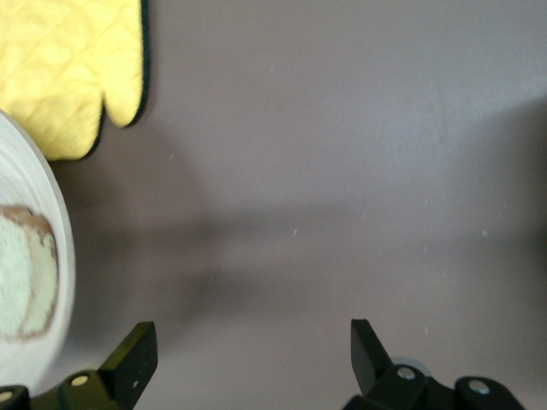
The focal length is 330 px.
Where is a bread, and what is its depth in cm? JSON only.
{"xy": [26, 269], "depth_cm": 30.0}
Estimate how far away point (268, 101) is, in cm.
33.0
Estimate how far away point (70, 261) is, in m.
0.271
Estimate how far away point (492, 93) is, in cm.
29.1
